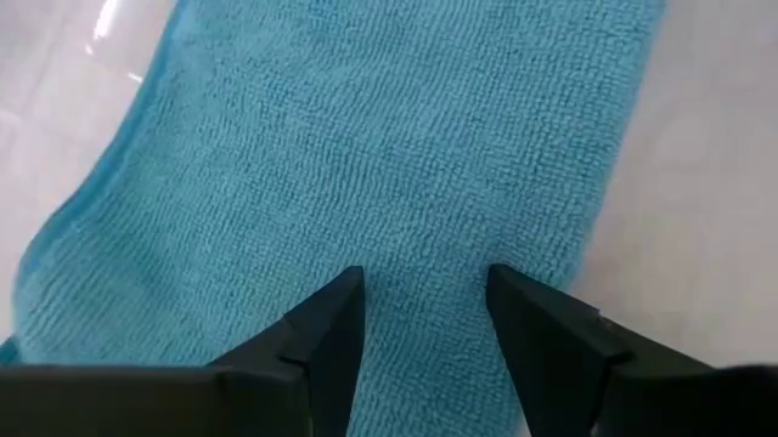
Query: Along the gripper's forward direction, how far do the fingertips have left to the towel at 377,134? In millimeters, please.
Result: Roughly 29 mm.
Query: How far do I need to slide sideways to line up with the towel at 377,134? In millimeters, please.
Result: Left by 15 mm.
